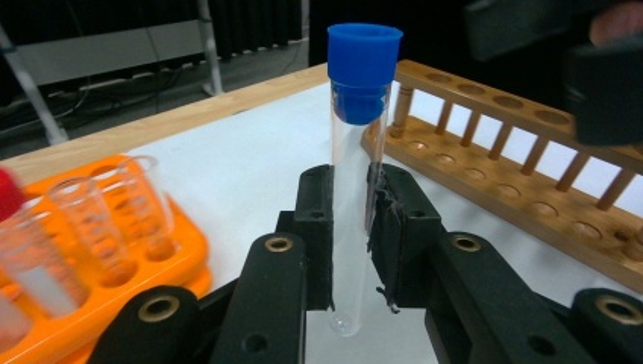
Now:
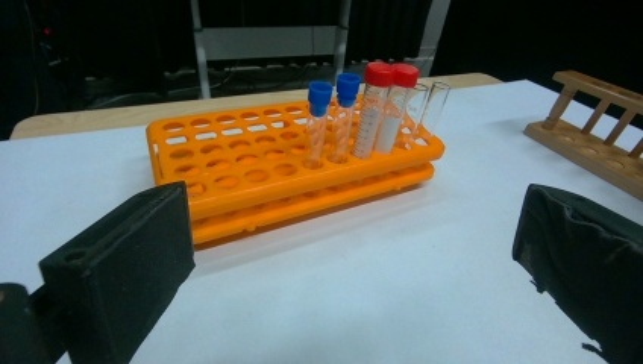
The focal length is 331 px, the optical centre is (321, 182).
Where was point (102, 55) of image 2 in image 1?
out of view
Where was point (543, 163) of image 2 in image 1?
hidden
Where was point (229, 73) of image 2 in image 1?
[83, 94]
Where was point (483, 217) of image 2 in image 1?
hidden
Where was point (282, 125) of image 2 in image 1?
out of view
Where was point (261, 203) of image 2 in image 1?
out of view
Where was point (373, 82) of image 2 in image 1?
out of view
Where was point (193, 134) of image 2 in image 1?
out of view
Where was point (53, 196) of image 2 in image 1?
out of view
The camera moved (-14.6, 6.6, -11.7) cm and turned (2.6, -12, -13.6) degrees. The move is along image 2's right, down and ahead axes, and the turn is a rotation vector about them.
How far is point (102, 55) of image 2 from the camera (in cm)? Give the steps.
Match in image 1: out of view, so can't triangulate
Depth: about 157.3 cm
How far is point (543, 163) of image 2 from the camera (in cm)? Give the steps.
Match in image 1: hidden, so can't triangulate
Depth: about 38.9 cm
